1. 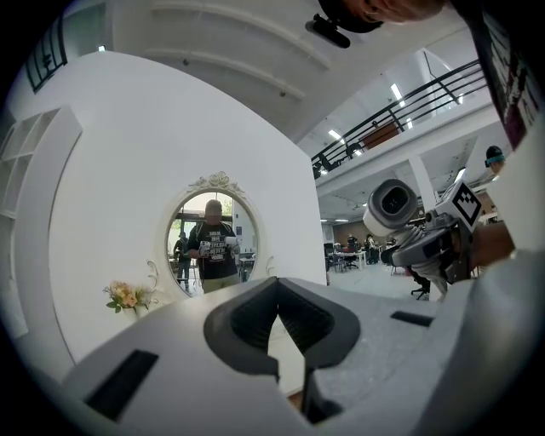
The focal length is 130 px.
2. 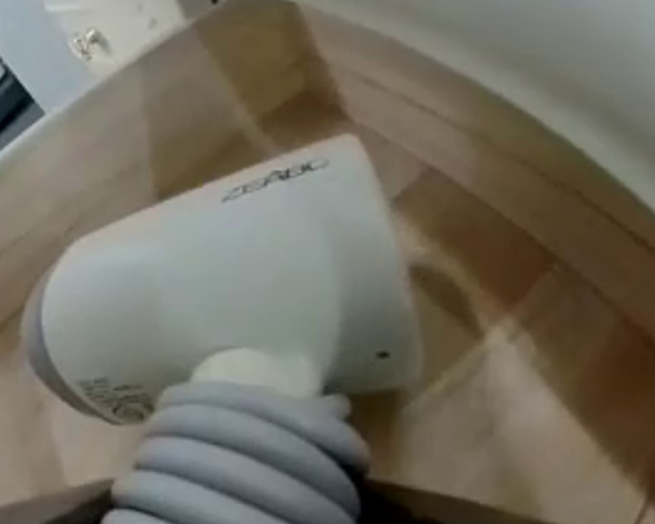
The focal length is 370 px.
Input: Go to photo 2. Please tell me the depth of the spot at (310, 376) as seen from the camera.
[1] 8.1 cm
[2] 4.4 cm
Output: [1]
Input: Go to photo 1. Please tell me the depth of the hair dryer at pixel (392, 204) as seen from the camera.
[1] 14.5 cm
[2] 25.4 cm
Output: [1]
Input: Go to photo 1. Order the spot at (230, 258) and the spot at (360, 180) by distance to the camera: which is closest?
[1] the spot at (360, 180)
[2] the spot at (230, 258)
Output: [2]
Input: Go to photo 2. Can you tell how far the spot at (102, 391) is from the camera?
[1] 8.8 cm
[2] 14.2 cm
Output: [1]
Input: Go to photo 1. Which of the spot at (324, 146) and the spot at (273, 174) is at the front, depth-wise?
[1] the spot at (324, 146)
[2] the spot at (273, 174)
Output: [2]
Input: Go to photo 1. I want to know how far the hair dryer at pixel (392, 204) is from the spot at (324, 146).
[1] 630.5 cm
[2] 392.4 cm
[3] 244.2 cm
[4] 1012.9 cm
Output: [1]
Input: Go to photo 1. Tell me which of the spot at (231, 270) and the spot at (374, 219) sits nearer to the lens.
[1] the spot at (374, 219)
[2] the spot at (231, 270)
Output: [1]
